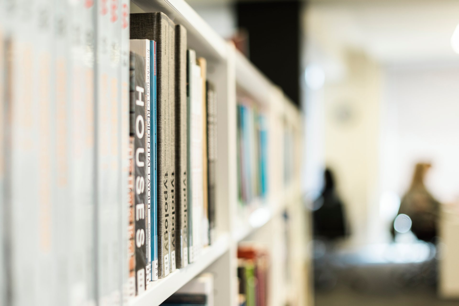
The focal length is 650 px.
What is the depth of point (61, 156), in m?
0.56
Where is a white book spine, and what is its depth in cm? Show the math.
Position in the image: (197, 163)
Opposite edges: (195, 259), (197, 65)
Size in the image = √((197 − 195)² + (259 − 65)²) = 194 px
True size ≈ 26.6 cm
Distance from the camera = focal length × true size / size in the image = 650 × 26.6 / 194 = 89.1 cm
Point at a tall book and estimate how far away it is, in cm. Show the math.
Position in the image: (163, 124)
Opposite edges: (154, 13), (167, 273)
Size in the image = √((167 − 154)² + (273 − 13)²) = 260 px
True size ≈ 30.5 cm
Distance from the camera = focal length × true size / size in the image = 650 × 30.5 / 260 = 76.2 cm
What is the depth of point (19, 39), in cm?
52.9
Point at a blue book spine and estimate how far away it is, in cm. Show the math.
Position in the image: (155, 167)
Opposite edges: (153, 40), (155, 279)
Size in the image = √((155 − 153)² + (279 − 40)²) = 239 px
True size ≈ 27.3 cm
Distance from the camera = focal length × true size / size in the image = 650 × 27.3 / 239 = 74.2 cm
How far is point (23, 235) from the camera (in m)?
0.53
